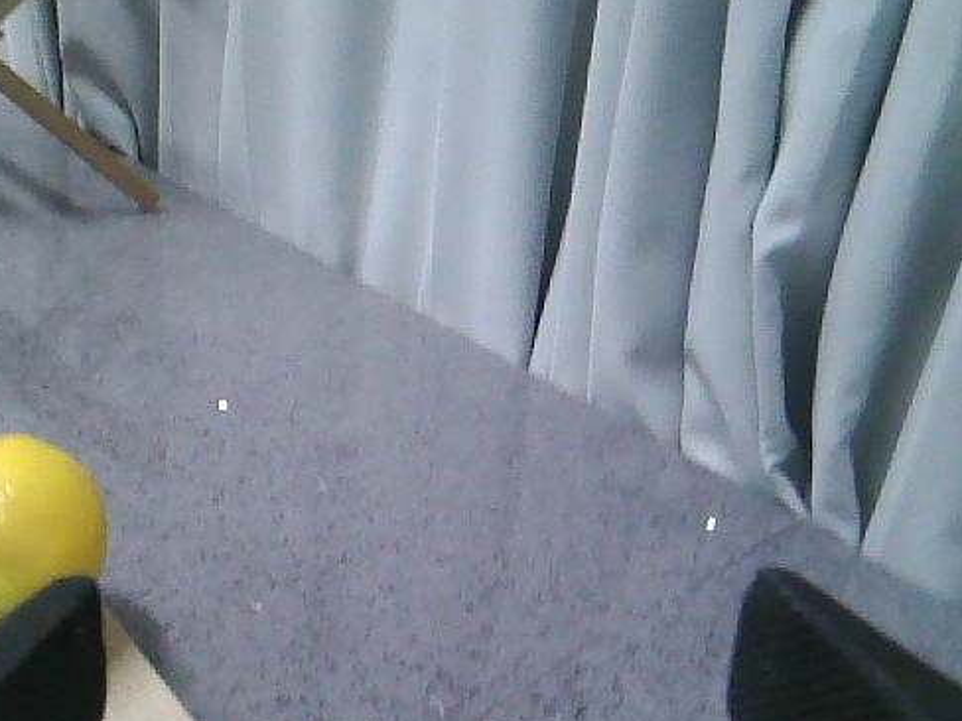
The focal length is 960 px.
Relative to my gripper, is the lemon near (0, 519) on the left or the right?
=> Left.
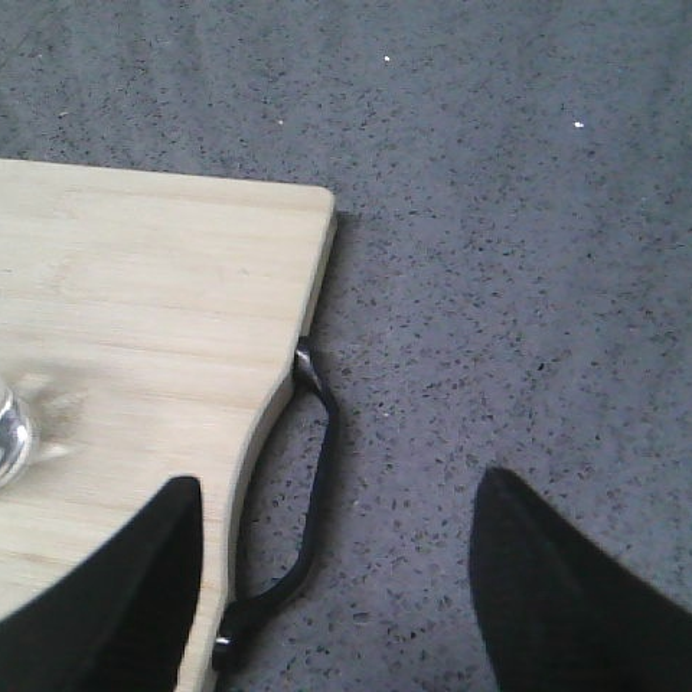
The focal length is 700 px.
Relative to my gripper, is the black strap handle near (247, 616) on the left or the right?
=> Left.
